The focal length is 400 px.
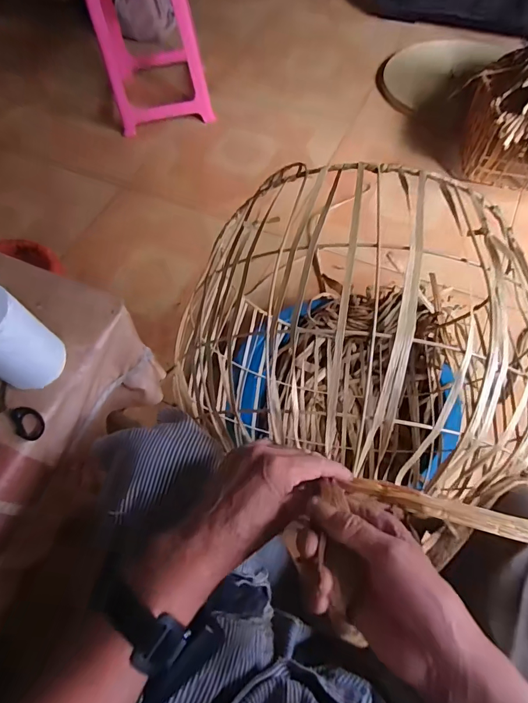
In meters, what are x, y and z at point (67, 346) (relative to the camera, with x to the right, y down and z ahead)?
(-0.275, -0.007, 0.562)

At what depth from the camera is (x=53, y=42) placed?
1.84 metres

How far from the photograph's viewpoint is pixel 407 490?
1.259ft

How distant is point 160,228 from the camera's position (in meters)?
1.27

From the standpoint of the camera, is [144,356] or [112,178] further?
[112,178]

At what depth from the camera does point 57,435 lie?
1.780 ft

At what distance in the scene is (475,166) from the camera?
118.0 cm

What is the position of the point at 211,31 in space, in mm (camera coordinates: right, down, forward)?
(-222, -1354, 1674)

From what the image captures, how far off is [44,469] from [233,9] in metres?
2.08

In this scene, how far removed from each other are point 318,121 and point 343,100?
138 mm

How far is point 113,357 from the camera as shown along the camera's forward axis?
1.977 feet

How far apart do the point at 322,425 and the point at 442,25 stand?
1.80 meters

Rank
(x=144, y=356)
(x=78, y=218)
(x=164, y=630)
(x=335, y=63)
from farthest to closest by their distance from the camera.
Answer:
(x=335, y=63)
(x=78, y=218)
(x=144, y=356)
(x=164, y=630)

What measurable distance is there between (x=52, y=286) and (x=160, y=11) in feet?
5.57

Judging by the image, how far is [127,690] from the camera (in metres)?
0.29

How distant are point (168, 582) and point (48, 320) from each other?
0.43 m

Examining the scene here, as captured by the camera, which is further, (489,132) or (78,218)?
(78,218)

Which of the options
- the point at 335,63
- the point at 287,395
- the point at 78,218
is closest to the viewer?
the point at 287,395

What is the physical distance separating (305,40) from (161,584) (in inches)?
77.77

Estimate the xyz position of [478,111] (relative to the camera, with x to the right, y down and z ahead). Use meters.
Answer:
(0.642, -0.718, 1.190)

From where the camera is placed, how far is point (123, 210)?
1.26 m

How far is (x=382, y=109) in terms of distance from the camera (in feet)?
4.56
